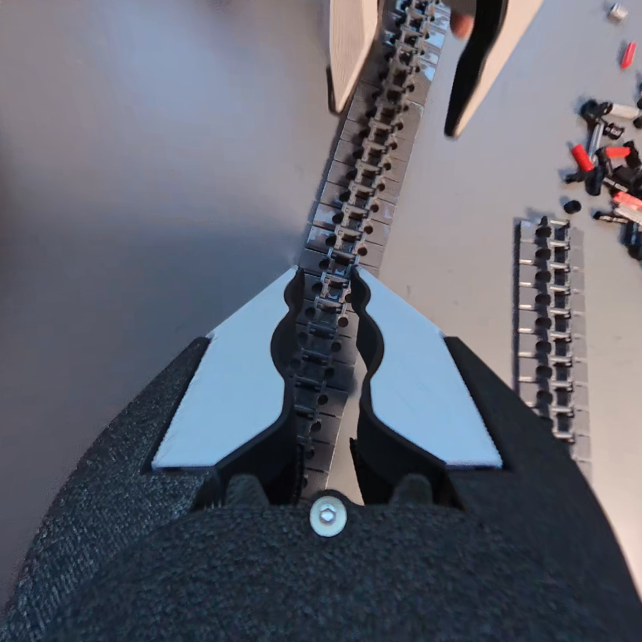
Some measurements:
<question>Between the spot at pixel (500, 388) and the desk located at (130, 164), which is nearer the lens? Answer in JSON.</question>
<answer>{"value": "spot at pixel (500, 388)"}</answer>
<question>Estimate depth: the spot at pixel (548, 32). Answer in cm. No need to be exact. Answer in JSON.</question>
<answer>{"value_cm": 19}</answer>
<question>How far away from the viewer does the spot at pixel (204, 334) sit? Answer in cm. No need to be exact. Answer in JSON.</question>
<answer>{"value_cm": 15}</answer>
